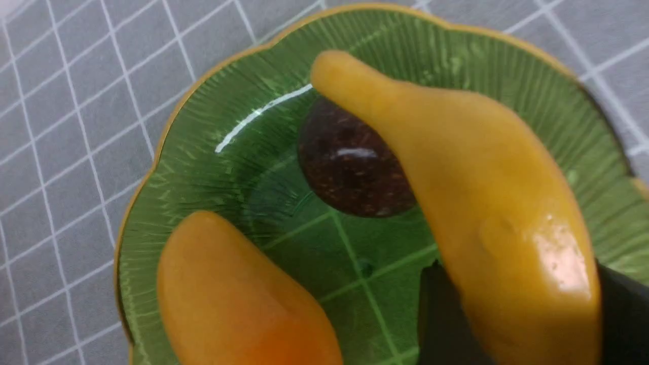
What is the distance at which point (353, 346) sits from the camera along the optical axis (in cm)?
24.4

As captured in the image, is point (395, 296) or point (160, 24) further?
point (160, 24)

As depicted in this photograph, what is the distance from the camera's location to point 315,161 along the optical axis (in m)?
0.212

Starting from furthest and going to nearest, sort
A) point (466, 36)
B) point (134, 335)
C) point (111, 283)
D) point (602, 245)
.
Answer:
point (111, 283) > point (134, 335) > point (466, 36) > point (602, 245)

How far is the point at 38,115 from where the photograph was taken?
1.230 feet

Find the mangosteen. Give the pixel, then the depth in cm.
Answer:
(350, 167), 20.4 cm

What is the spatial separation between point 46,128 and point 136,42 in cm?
10.3

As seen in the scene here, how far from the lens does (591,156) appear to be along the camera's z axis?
0.603 feet

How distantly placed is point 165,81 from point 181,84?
1.5 cm

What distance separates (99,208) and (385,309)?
22.1cm

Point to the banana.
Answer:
(472,178)

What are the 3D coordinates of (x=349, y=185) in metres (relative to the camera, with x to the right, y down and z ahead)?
(0.007, -0.003, 0.208)

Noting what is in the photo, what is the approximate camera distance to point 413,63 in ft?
0.753

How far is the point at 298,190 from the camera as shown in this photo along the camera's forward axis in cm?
27.0

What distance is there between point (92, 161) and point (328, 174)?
22.2 centimetres

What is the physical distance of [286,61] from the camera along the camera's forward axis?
0.252 metres

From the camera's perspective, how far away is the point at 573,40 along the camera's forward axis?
23.3cm

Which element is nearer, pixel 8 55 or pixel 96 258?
pixel 96 258

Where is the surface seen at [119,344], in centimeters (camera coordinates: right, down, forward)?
(-14.0, 10.1, 30.2)

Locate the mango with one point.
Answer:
(238, 298)
